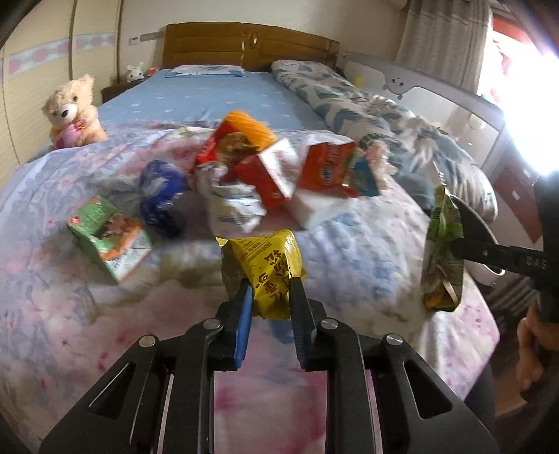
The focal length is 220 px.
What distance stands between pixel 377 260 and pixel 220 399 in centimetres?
19.0

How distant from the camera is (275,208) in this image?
233 mm

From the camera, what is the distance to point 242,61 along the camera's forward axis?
1.638 meters

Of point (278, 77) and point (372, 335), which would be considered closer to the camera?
point (372, 335)

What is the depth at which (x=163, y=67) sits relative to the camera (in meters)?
1.502

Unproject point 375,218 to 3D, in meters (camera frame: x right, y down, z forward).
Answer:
(0.134, -0.015, 0.251)

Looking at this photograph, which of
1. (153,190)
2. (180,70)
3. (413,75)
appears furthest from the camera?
(180,70)

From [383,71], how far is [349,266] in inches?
69.08

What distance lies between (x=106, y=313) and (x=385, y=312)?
0.234 m

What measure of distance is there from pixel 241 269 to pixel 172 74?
1926 mm

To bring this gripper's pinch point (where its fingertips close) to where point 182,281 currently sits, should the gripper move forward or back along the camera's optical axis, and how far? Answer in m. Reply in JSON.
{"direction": "forward", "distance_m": 0.028}

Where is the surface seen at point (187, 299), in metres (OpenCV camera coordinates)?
(-0.062, 0.053, 0.149)

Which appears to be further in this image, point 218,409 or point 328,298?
point 328,298

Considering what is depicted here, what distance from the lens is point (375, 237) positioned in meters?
0.227

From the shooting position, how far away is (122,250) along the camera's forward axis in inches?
5.43

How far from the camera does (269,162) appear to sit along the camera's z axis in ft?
0.596

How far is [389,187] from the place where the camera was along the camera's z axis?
0.318m

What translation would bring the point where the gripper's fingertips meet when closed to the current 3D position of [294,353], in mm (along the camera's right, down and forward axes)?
(17, 52, 1)

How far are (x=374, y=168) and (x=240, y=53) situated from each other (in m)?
2.123

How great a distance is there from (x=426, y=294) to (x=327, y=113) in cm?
80.2

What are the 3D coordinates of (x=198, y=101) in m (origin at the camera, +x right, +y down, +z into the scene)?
(-0.313, -0.563, 0.792)

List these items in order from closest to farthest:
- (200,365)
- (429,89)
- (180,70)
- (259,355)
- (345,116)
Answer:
(200,365) → (259,355) → (345,116) → (429,89) → (180,70)

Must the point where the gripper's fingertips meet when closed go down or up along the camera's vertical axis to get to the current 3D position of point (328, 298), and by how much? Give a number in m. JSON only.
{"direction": "down", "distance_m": 0.022}

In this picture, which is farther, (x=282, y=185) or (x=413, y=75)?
(x=413, y=75)

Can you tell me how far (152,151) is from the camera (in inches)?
11.56

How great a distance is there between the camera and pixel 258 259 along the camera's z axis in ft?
0.408

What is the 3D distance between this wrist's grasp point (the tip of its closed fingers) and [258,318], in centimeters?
3.6
